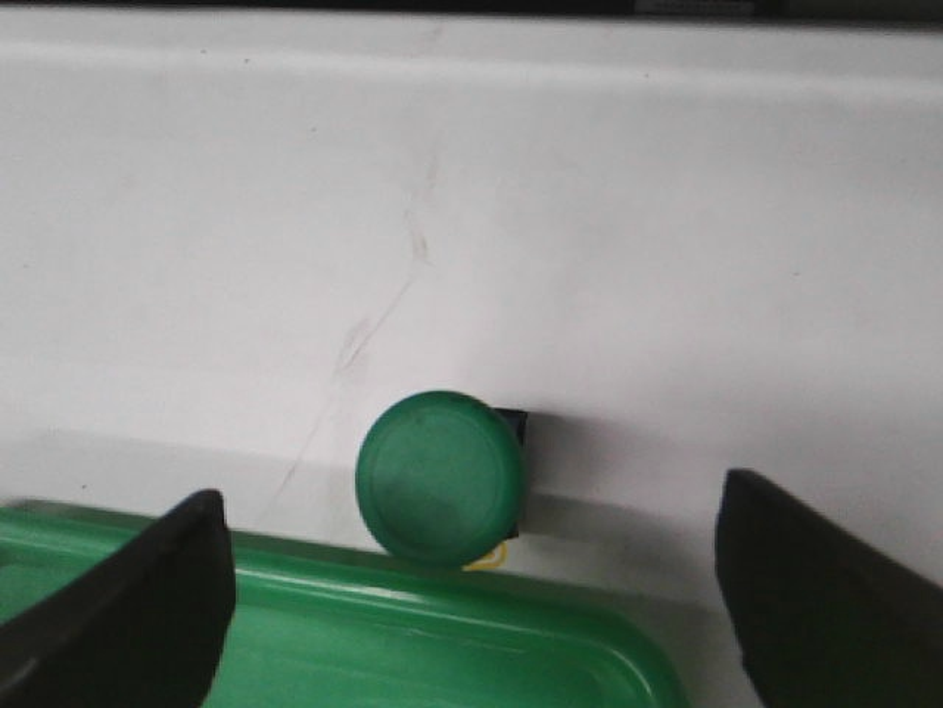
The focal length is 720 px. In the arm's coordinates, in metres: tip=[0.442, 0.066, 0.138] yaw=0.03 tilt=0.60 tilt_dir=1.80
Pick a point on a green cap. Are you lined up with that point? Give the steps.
Green cap: at (439, 463)
Spot straight below the gripper: (512, 527)
Offset right in the picture ≈ -0.016 m
Offset up in the picture ≈ 0.014 m
Picture right, in the arm's axes = (cos(yaw), sin(yaw)) = (cos(0.03), sin(0.03)) = (1.000, 0.030)
Picture up, in the arm's axes = (-sin(yaw), cos(yaw)) = (-0.030, 1.000)
Move = offset right × picture right + offset up × picture up = -0.016 × (1.000, 0.030) + 0.014 × (-0.030, 1.000) = (-0.016, 0.014) m
Target = tip + move = (0.442, 0.066) + (-0.016, 0.014) = (0.426, 0.080) m
Distance to move = √((-0.016)² + 0.014²) = 0.021 m
Lined up (within 0.02 m)? 0.021 ≥ 0.02, so no
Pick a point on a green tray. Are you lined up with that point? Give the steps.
Green tray: at (335, 627)
Spot straight below the gripper: (512, 527)
Offset right in the picture ≈ -0.065 m
Offset up in the picture ≈ -0.032 m
Picture right, in the arm's axes = (cos(yaw), sin(yaw)) = (cos(0.03), sin(0.03)) = (1.000, 0.030)
Picture up, in the arm's axes = (-sin(yaw), cos(yaw)) = (-0.030, 1.000)
Move = offset right × picture right + offset up × picture up = -0.065 × (1.000, 0.030) + (-0.032) × (-0.030, 1.000) = (-0.064, -0.034) m
Target = tip + move = (0.442, 0.066) + (-0.064, -0.034) = (0.378, 0.032) m
Distance to move = √((-0.064)² + (-0.034)²) = 0.072 m
Lined up (within 0.02 m)? 0.072 ≥ 0.02, so no
